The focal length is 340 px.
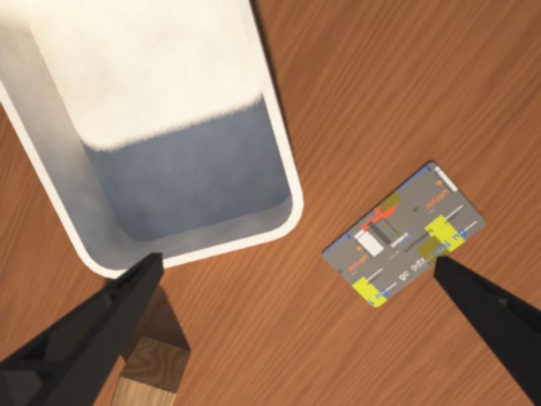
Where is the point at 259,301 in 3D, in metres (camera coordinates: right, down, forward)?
(-0.008, 0.066, 0.226)

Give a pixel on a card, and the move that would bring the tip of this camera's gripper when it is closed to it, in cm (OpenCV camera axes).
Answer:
(404, 235), offset (7.2, -0.2, 8.8)

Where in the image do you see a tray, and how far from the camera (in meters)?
[150,125], 0.191 meters

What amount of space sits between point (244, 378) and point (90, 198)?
0.536ft

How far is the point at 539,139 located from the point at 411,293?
0.114 metres

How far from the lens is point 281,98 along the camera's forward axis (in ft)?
0.612

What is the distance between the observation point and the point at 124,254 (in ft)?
0.638

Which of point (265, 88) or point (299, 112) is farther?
point (299, 112)

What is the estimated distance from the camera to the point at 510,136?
0.188 metres

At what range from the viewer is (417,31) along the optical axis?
0.572 ft

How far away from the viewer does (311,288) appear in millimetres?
222

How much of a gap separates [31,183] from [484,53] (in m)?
0.266

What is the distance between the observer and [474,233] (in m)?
0.205

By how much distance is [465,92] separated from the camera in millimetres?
182

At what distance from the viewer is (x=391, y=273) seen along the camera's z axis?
216 mm

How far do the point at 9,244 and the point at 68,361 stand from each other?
0.659 ft

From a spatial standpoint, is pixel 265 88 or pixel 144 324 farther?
pixel 144 324

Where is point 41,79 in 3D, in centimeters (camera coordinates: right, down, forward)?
(-11.9, -6.4, 17.6)

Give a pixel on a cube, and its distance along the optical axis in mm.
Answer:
(150,375), 211 mm

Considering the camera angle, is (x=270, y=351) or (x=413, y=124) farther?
(x=270, y=351)
